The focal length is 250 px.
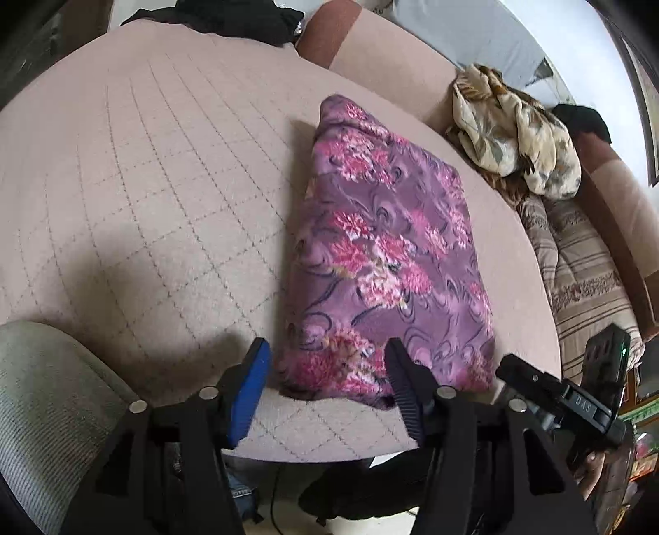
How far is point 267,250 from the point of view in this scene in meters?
0.175

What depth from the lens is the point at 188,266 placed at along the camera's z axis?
5.60 inches

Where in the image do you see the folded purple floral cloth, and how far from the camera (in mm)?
(391,247), 167 mm

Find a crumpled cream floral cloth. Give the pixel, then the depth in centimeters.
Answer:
(515,136), 46.2 centimeters

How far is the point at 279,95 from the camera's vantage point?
0.933 ft

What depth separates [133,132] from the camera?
15.6cm

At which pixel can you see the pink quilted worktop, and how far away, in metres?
(143, 186), 0.145 metres

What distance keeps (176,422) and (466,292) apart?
0.228 metres

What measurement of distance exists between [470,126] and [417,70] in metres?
0.204

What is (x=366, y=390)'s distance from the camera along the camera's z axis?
128mm

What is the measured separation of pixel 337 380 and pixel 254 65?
46.5 cm

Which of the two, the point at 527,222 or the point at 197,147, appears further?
the point at 527,222

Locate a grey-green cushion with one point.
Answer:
(45,402)

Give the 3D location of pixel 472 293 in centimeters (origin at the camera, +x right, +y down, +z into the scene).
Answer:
(13.7, 1.7, 21.2)

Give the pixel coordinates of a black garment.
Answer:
(230,19)

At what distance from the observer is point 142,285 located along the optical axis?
0.405 feet

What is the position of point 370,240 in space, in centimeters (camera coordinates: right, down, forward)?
(2.7, -2.2, 16.0)

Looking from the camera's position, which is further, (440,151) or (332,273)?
(440,151)

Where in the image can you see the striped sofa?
(585, 280)

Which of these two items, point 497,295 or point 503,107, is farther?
point 503,107

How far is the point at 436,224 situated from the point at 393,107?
0.474 metres

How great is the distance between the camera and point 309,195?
18.0 cm

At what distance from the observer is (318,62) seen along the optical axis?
0.460 m
